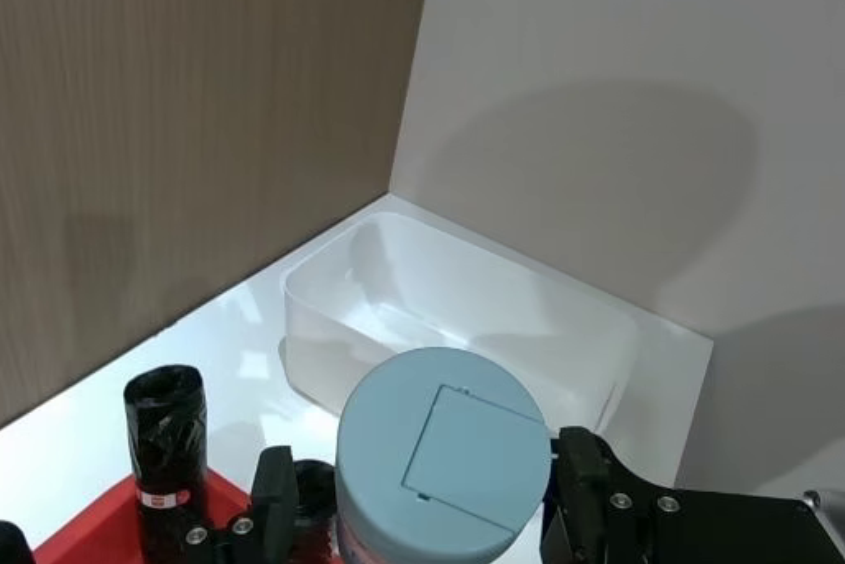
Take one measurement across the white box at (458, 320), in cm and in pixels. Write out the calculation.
Actual size ≈ 33.4 cm
Opposite edges: (286, 307), (639, 334)
Size in the image = √((639 - 286)² + (334 - 307)²) = 354 px
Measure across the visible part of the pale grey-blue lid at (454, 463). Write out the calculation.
Actual size ≈ 5.5 cm
Opposite edges: (337, 463), (549, 463)
Size in the image = 549 - 337 = 212 px
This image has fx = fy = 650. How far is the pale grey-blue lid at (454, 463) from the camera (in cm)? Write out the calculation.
Depth = focal length × actual size / size in the image = 650 × 5.5 / 212 = 16.9 cm
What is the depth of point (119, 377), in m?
0.603
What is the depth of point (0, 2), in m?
0.395
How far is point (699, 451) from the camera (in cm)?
88.1
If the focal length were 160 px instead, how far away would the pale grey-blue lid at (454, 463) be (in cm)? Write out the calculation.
Depth = focal length × actual size / size in the image = 160 × 5.5 / 212 = 4.2 cm
